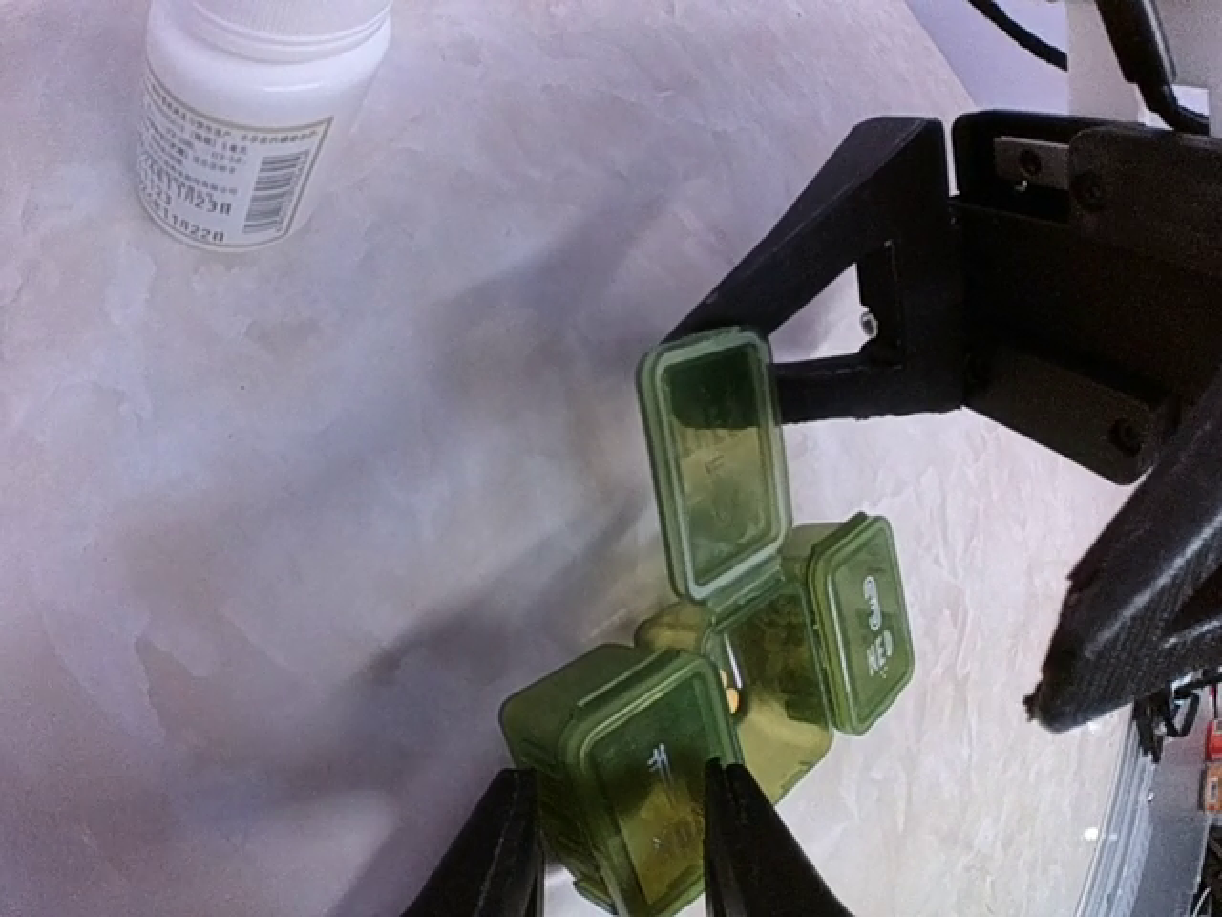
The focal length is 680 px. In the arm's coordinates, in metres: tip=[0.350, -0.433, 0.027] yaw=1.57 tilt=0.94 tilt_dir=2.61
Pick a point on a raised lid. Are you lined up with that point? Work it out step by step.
Raised lid: at (716, 459)
Where the gripper would land, going straight down: (621, 793)
Error right in the picture ≈ 0.010 m
Error up in the picture ≈ 0.051 m
Picture right, in the arm's axes = (cos(yaw), sin(yaw)) = (cos(1.57), sin(1.57)) = (0.001, 1.000)
Picture up, in the arm's axes = (-sin(yaw), cos(yaw)) = (-1.000, 0.001)
Move = error right * picture right + error up * picture up = 0.010 * (0.001, 1.000) + 0.051 * (-1.000, 0.001) = (-0.051, 0.010) m
Target = tip + move = (0.350, -0.433) + (-0.051, 0.010) = (0.299, -0.423) m
Length of the move = sqrt((-0.051)^2 + 0.010^2) = 0.052 m
Lined up (within 0.02 m)? 0.052 >= 0.02, so no
